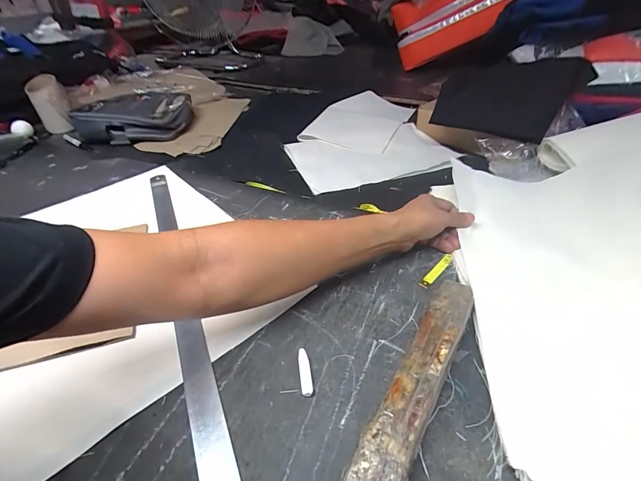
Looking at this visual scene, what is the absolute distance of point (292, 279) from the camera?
0.349m

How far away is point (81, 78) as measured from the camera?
122.6 cm

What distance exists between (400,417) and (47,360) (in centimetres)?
37.7

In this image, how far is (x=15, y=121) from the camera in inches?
38.48

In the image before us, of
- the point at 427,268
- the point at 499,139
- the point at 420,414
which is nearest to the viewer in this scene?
the point at 420,414

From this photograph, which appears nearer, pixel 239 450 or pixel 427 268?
pixel 239 450

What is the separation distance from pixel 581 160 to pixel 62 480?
0.816 meters

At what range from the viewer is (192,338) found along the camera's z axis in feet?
1.242

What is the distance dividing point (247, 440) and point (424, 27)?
1.460m

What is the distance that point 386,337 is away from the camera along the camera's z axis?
379 mm

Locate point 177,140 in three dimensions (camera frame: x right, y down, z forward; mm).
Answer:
(-394, -276, 918)

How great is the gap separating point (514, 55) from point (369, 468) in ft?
3.988

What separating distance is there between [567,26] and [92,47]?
159.1 cm

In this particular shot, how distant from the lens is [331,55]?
1817 millimetres

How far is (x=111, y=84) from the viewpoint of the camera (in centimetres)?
126.1

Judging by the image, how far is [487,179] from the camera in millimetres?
605

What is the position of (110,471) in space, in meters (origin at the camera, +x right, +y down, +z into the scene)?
(-0.180, 0.199, 0.285)

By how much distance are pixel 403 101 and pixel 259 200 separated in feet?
2.253

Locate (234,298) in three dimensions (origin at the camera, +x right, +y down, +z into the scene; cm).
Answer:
(-8.2, 5.6, 31.8)

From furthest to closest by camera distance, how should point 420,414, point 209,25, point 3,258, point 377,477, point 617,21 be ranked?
point 209,25 > point 617,21 > point 420,414 > point 377,477 > point 3,258

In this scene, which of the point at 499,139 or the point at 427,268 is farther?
the point at 499,139

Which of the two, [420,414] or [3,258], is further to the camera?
[420,414]

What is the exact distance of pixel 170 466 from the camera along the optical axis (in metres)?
0.287
